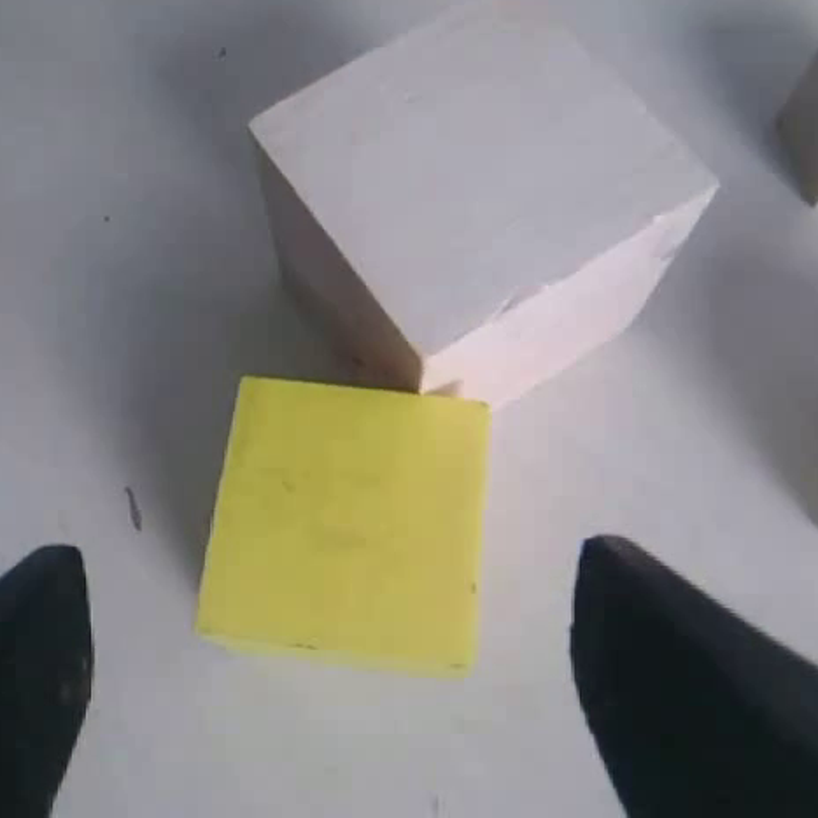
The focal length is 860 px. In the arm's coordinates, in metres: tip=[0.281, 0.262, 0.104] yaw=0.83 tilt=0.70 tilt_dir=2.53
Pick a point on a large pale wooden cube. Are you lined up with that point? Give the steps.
Large pale wooden cube: at (482, 205)
Going straight down, the gripper lands at: (355, 627)
Gap right in the image ≈ 0.030 m
Gap up in the image ≈ 0.091 m
Image right, in the arm's axes = (cos(yaw), sin(yaw)) = (cos(0.83), sin(0.83)) = (0.675, 0.738)
Image up, in the arm's axes = (-sin(yaw), cos(yaw)) = (-0.738, 0.675)
Move = gap right × image right + gap up × image up = 0.030 × (0.675, 0.738) + 0.091 × (-0.738, 0.675) = (-0.047, 0.084) m
Target = tip + move = (0.281, 0.262) + (-0.047, 0.084) = (0.234, 0.346) m
Distance to move = √((-0.047)² + 0.084²) = 0.096 m
Lined up (within 0.02 m)? 0.096 ≥ 0.02, so no
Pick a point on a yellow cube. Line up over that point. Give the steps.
Yellow cube: at (345, 545)
Going straight down, the gripper lands at: (355, 627)
Gap right in the image ≈ -0.002 m
Gap up in the image ≈ 0.017 m
Image right, in the arm's axes = (cos(yaw), sin(yaw)) = (cos(0.83), sin(0.83)) = (0.675, 0.738)
Image up, in the arm's axes = (-sin(yaw), cos(yaw)) = (-0.738, 0.675)
Move = gap right × image right + gap up × image up = -0.002 × (0.675, 0.738) + 0.017 × (-0.738, 0.675) = (-0.014, 0.010) m
Target = tip + move = (0.281, 0.262) + (-0.014, 0.010) = (0.267, 0.272) m
Distance to move = √((-0.014)² + 0.010²) = 0.017 m
Lined up to begin with (within 0.02 m)? 0.017 < 0.02, so yes
